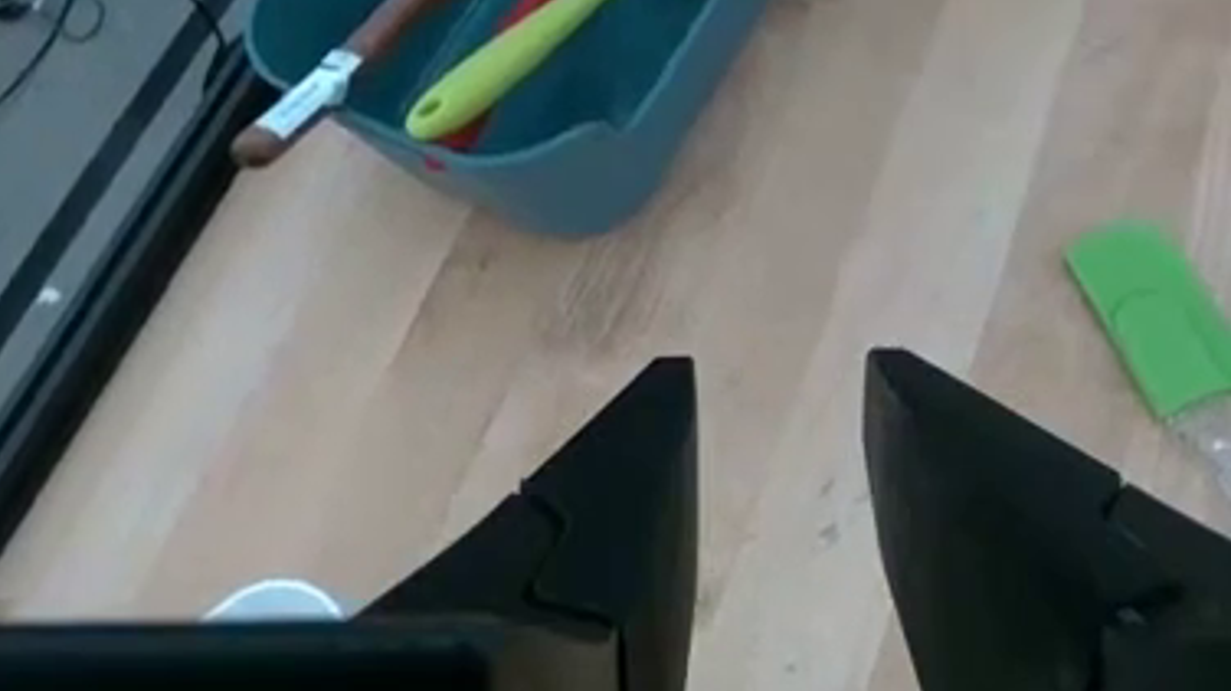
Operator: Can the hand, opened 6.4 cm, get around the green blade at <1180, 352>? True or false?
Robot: true
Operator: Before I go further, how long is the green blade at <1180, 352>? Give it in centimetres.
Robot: It's 5.7 cm long.
